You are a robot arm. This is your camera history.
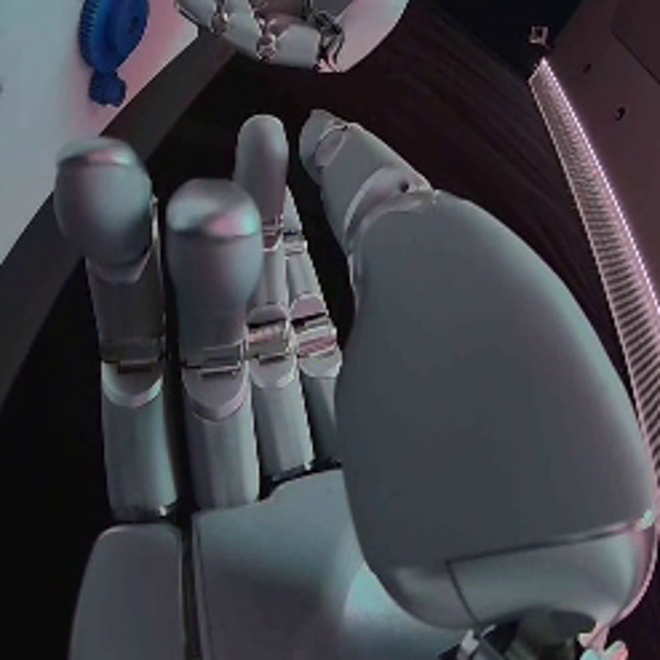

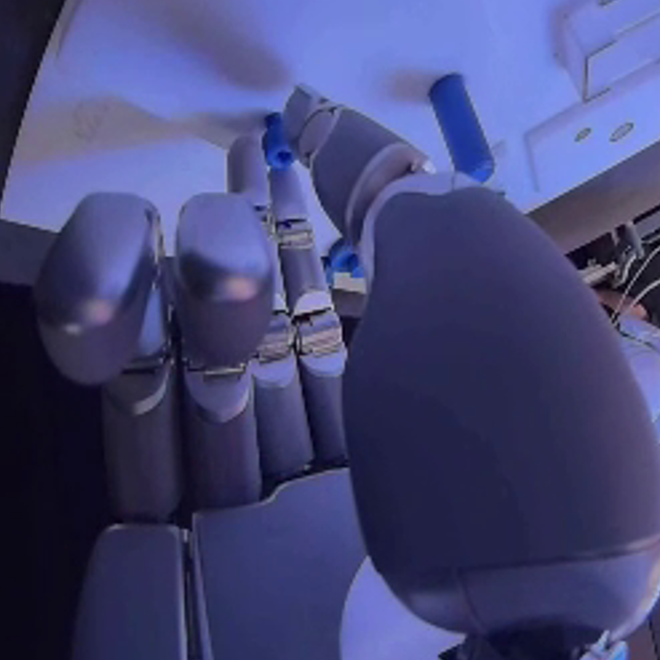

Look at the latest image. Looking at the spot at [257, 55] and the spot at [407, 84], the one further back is the spot at [407, 84].
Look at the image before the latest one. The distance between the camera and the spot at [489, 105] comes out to 5 feet.
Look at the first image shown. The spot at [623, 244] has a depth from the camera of 5 feet.
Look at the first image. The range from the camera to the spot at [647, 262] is 4 feet.
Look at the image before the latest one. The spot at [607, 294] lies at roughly 5 feet from the camera.
